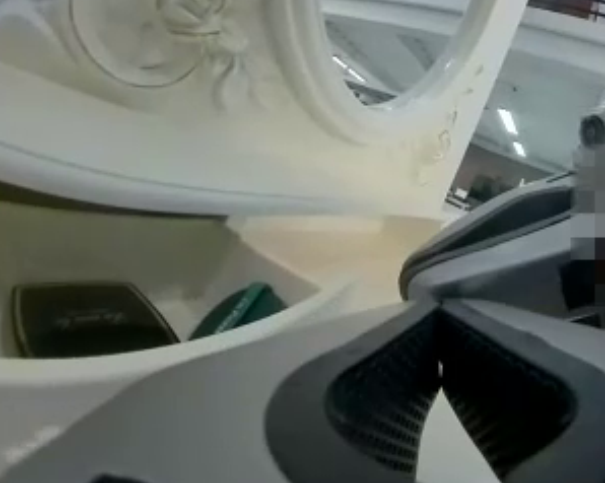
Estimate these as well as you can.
Compute the depth of the surface at (157, 238) in camera coordinates. -> 18.4 centimetres
What's the depth of the surface at (534, 27) in this frame? -> 176.5 centimetres
Which one's nearer, the surface at (409, 356) or the surface at (283, 285)? -> the surface at (409, 356)
distance camera the surface at (240, 106) -> 28.0 centimetres
Estimate the distance between the camera and the surface at (321, 258). -> 37.2 centimetres
